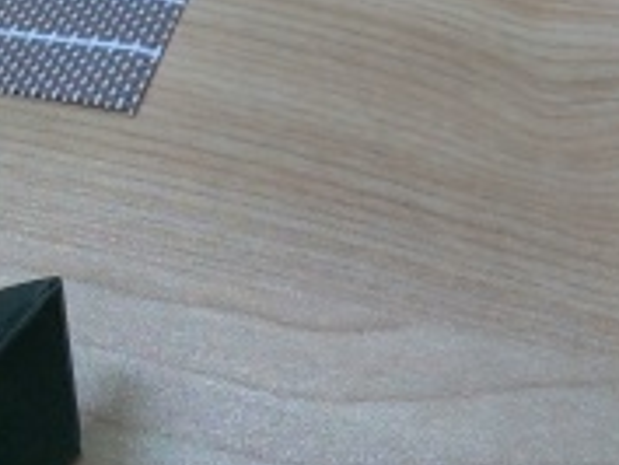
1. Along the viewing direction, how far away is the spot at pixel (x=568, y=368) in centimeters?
10.3
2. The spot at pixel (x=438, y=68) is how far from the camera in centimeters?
12.9
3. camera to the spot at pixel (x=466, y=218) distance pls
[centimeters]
11.5
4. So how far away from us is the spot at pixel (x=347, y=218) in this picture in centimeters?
11.6
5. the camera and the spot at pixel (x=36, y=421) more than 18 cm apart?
no
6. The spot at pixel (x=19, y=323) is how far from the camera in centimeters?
7.6
